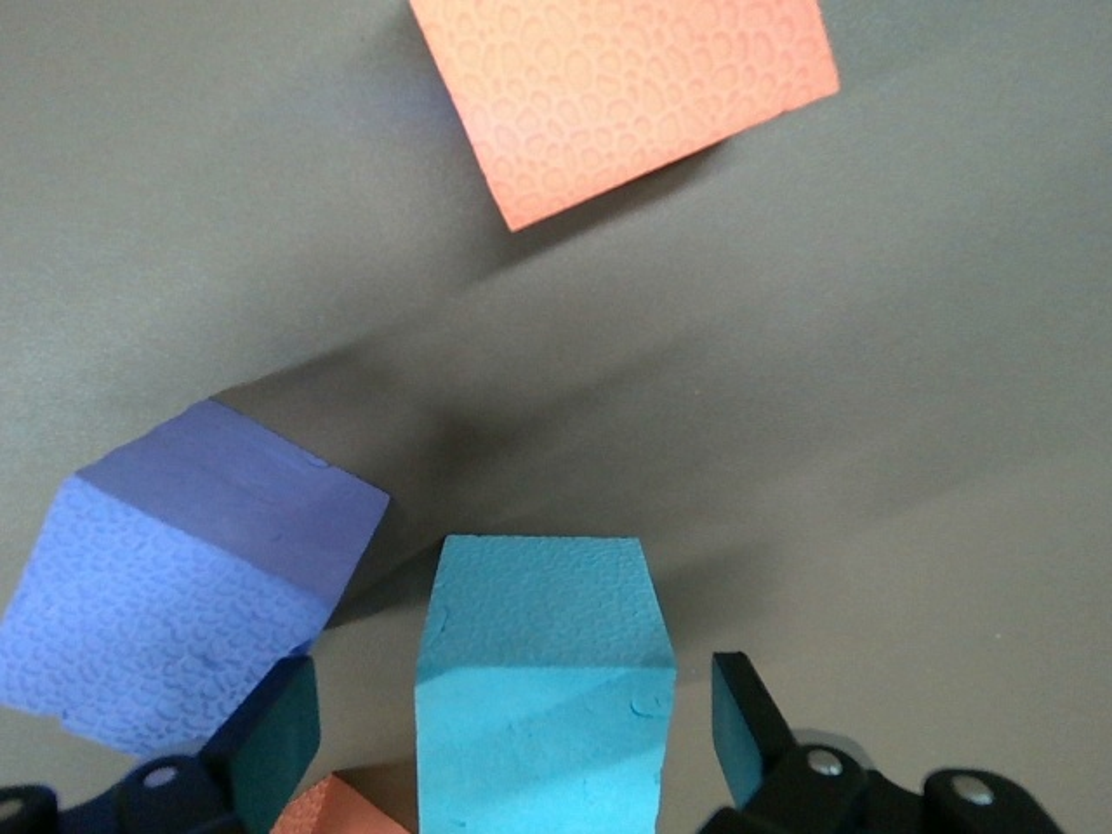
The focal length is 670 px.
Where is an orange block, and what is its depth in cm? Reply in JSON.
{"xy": [577, 94], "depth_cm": 10.8}
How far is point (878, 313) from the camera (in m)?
0.181
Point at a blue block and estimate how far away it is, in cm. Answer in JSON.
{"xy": [546, 668], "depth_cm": 14.7}
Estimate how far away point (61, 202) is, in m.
0.167
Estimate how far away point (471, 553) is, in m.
0.190
